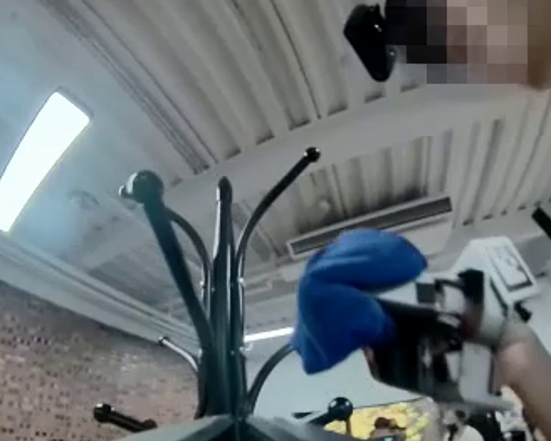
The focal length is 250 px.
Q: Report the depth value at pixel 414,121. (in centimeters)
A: 143 cm.
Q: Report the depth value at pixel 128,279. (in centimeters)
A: 258 cm.
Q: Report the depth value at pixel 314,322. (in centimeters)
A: 17 cm.
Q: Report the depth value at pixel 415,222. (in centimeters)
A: 191 cm.
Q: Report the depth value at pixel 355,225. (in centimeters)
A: 196 cm.
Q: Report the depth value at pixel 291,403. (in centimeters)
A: 331 cm.
